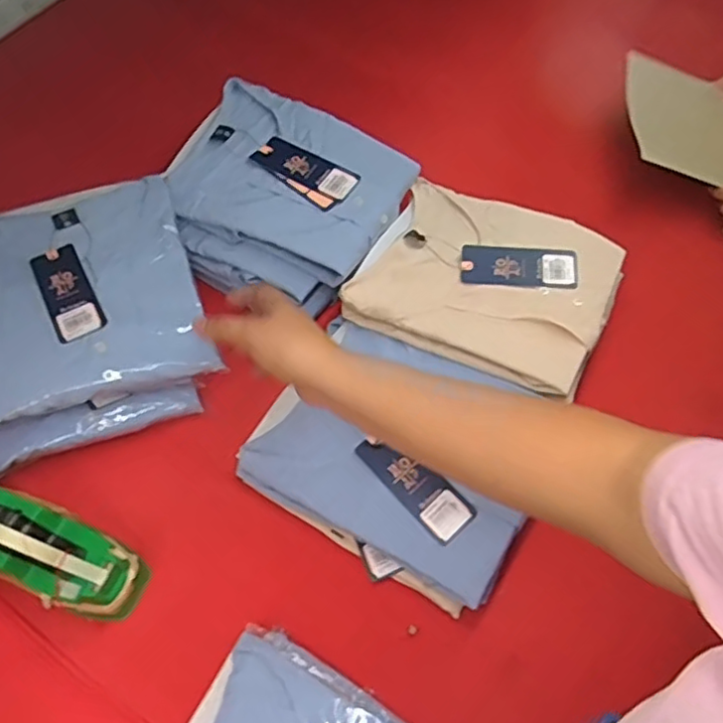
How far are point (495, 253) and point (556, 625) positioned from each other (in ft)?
1.226

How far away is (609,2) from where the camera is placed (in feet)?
3.674

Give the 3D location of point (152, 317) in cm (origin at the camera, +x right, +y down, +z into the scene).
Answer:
(-20.4, -4.3, 62.4)

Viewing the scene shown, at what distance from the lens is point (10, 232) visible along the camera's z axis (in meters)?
0.679

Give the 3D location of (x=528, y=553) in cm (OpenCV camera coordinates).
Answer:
(15.1, 17.4, 58.0)

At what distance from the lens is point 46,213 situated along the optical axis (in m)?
0.695

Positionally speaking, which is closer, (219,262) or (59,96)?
(219,262)

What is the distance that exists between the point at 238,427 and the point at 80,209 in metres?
0.299

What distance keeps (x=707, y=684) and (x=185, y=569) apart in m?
0.453

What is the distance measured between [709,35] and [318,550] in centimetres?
105.4

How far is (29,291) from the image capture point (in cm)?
62.9

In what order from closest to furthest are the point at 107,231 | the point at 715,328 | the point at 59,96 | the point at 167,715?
the point at 167,715
the point at 107,231
the point at 715,328
the point at 59,96

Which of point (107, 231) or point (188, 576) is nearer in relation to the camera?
point (188, 576)

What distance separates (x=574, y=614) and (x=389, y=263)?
0.389 meters

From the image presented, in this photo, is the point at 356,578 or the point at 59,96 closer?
the point at 356,578

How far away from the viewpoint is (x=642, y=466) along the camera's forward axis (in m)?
0.410

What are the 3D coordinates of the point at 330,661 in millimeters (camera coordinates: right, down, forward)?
(-29, 275, 586)

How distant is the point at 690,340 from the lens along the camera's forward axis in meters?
0.799

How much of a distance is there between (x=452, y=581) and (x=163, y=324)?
36.0 cm

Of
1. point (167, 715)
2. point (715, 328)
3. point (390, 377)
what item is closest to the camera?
point (390, 377)

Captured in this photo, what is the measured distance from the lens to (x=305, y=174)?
71.7 centimetres

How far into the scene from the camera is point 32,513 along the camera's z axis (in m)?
0.557

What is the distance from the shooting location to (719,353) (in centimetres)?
79.0
